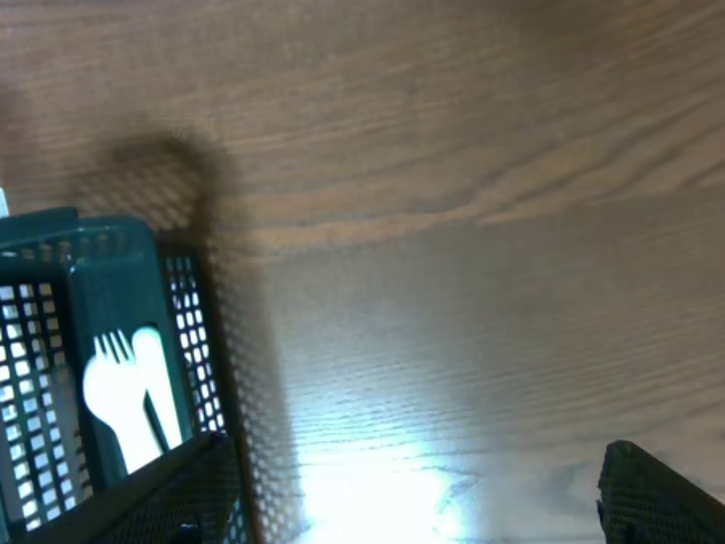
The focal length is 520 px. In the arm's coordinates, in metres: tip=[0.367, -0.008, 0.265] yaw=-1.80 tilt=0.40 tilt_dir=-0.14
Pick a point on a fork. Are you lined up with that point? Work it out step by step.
Fork: pixel (114, 382)
Going straight down, the gripper lands at: (430, 325)
Error right in the picture ≈ -0.226 m
Error up in the picture ≈ -0.042 m
Picture right, in the arm's axes = (cos(yaw), sin(yaw)) = (cos(-1.80), sin(-1.80)) = (-0.227, -0.974)
Picture up, in the arm's axes = (-sin(yaw), cos(yaw)) = (0.974, -0.227)
Move = error right × picture right + error up × picture up = -0.226 × (-0.227, -0.974) + (-0.042) × (0.974, -0.227) = (0.010, 0.230) m
New position = tip + move = (0.367, -0.008) + (0.010, 0.230) = (0.377, 0.222) m
Length of the move = √(0.010² + 0.230²) = 0.230 m
Lined up (within 0.02 m)? 0.230 ≥ 0.02, so no
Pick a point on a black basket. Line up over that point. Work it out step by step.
Black basket: pixel (63, 278)
Going straight down, the gripper lands at: (430, 325)
Error right in the picture ≈ -0.264 m
Error up in the picture ≈ 0.033 m
Picture right, in the arm's axes = (cos(yaw), sin(yaw)) = (cos(-1.80), sin(-1.80)) = (-0.227, -0.974)
Picture up, in the arm's axes = (-sin(yaw), cos(yaw)) = (0.974, -0.227)
Move = error right × picture right + error up × picture up = -0.264 × (-0.227, -0.974) + 0.033 × (0.974, -0.227) = (0.092, 0.250) m
New position = tip + move = (0.367, -0.008) + (0.092, 0.250) = (0.459, 0.242) m
Length of the move = √(0.092² + 0.250²) = 0.266 m
Already lined up (within 0.02 m)? 0.266 ≥ 0.02, so no
